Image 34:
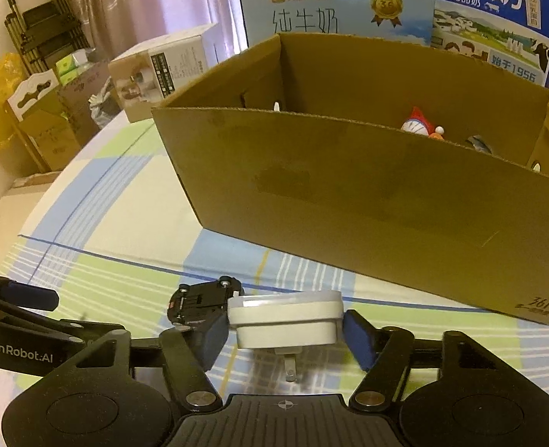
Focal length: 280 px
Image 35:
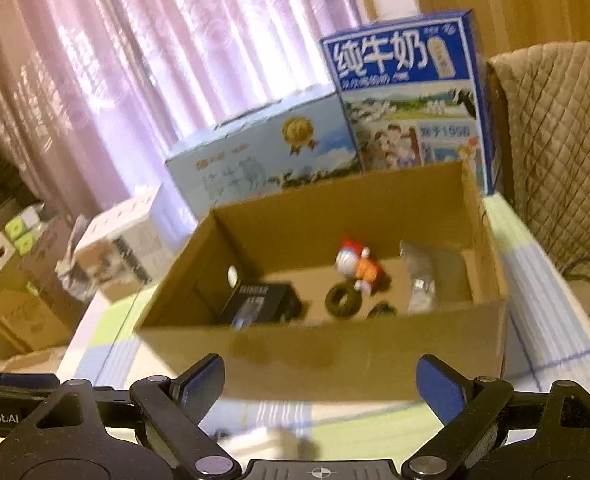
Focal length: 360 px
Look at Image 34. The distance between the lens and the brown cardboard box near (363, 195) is 6.1 inches.
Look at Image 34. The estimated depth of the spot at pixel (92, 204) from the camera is 13.1 inches.
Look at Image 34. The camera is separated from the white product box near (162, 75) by 16.3 inches.
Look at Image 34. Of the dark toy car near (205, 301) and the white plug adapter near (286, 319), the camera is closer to the white plug adapter.
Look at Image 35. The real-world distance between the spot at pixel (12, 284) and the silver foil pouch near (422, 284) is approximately 50.8 inches.
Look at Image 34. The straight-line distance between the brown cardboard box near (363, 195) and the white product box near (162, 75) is 16.6 inches.
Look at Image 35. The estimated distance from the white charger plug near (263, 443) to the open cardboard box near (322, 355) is 3.5 inches.
